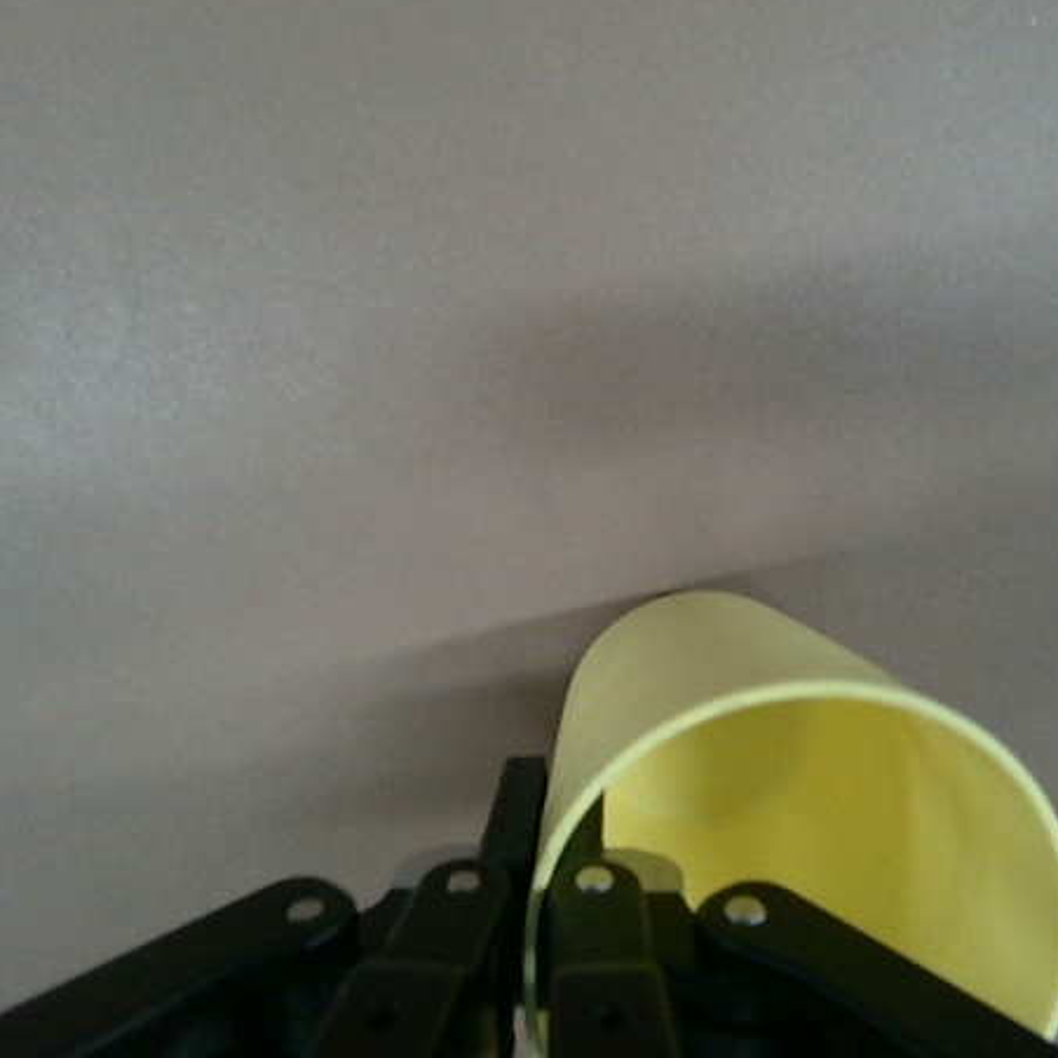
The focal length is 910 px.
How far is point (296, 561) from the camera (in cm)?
18.6
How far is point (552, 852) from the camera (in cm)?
12.0
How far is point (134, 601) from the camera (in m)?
0.184
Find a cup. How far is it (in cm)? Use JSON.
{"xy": [789, 801], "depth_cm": 19.6}
